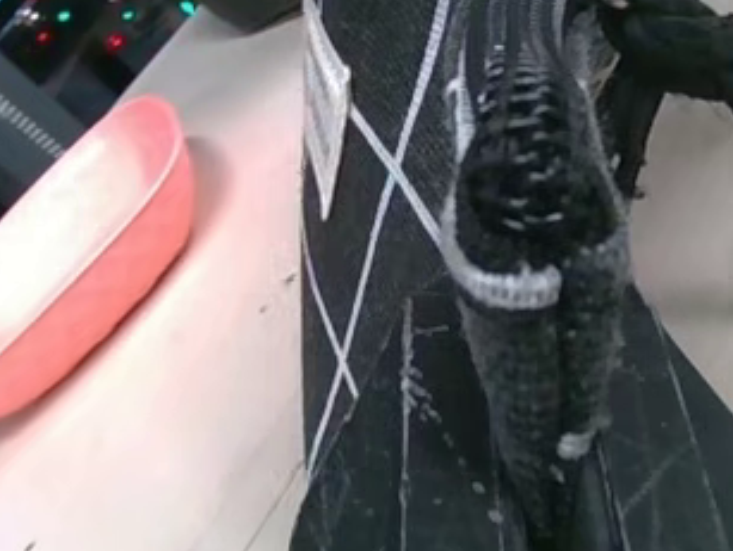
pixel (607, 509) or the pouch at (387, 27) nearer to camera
pixel (607, 509)
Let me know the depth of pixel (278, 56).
about 16.7 inches
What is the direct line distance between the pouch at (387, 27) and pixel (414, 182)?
about 0.8 inches
